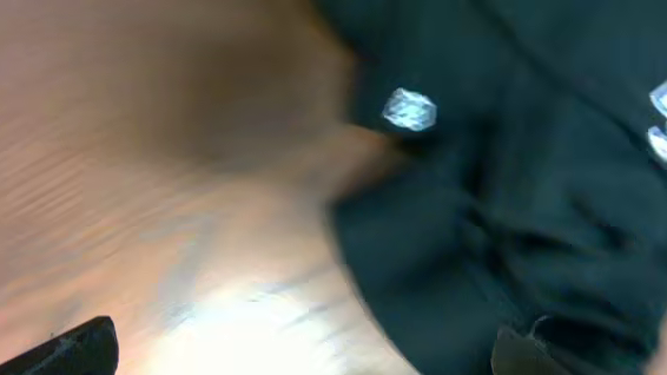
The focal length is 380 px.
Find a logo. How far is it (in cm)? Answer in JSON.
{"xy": [409, 112], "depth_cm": 19.9}
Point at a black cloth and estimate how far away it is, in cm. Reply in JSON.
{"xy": [537, 196], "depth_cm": 18.9}
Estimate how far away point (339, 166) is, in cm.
21.8
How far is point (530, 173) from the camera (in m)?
0.188
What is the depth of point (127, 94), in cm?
20.8
